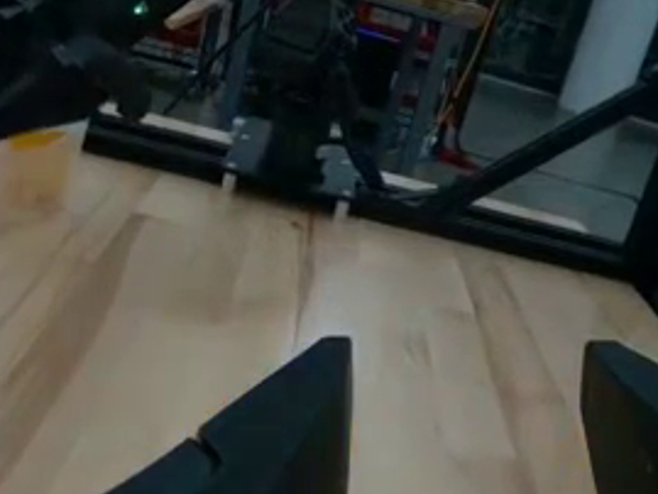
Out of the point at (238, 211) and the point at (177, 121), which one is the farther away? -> The point at (177, 121)
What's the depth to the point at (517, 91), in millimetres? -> 5222 mm
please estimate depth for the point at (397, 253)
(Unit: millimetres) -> 721 mm
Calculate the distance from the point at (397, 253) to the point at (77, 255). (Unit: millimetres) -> 284 mm
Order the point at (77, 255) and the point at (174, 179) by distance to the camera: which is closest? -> The point at (77, 255)
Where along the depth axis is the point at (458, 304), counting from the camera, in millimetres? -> 644 mm
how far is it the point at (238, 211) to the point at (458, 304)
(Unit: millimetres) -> 214 mm
